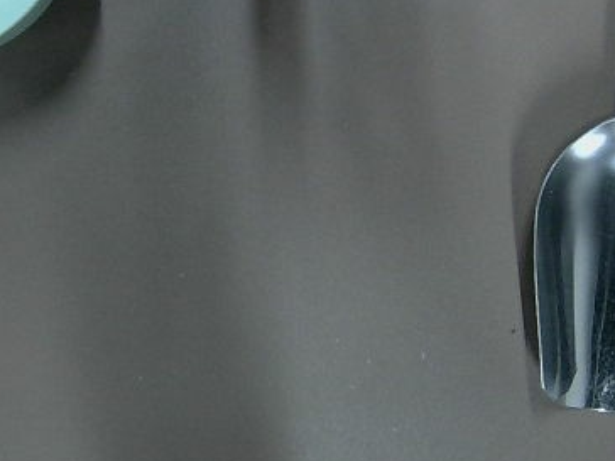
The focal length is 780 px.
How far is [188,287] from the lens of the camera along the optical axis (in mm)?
389

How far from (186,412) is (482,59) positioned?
0.227 metres

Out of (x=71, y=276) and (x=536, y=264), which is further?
(x=71, y=276)

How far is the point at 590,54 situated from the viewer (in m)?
0.380

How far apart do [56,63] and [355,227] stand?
0.559ft

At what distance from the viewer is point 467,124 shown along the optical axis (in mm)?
383

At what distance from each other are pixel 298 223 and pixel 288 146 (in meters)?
0.039

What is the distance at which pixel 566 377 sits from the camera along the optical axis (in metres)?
0.374

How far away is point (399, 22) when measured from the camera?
0.381m

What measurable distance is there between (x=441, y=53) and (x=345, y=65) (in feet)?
0.157

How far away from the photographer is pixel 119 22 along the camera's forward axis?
0.383 meters

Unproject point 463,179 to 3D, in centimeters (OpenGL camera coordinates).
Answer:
(7.7, 2.5, -38.4)

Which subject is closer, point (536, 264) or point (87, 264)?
point (536, 264)

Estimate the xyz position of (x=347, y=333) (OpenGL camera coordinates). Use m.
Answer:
(0.019, -0.050, -0.388)

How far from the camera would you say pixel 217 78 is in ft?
1.259

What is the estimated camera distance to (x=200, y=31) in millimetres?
383

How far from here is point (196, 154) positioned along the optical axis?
0.386m

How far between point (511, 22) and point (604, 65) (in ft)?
0.163

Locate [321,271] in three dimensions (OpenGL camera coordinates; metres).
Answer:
(0.007, -0.020, -0.387)

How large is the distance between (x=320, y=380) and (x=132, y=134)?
0.502ft
